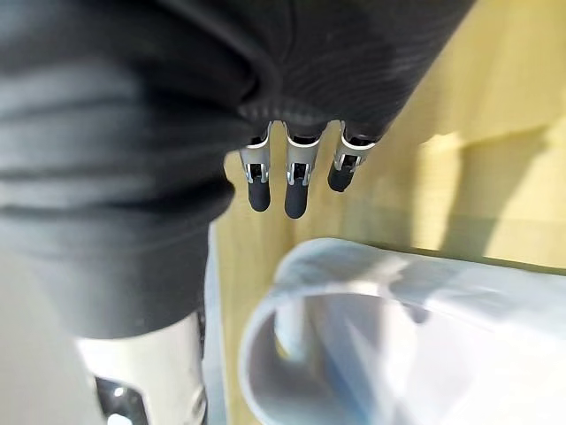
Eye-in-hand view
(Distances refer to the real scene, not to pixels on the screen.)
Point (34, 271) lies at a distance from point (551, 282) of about 16 centimetres.
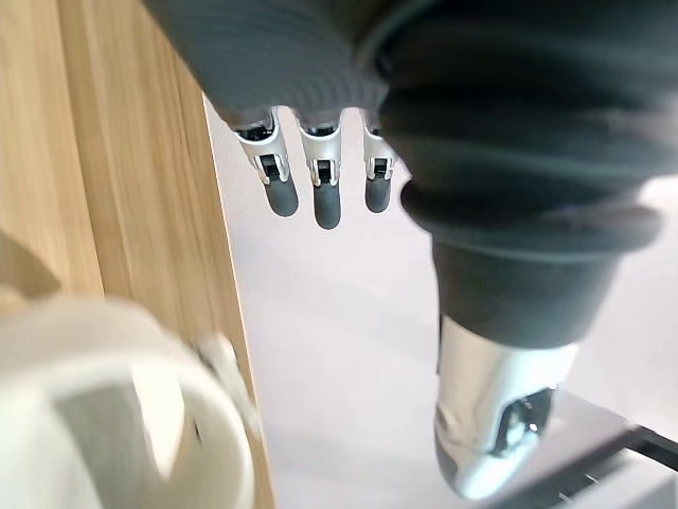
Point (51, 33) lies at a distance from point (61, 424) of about 17 centimetres.
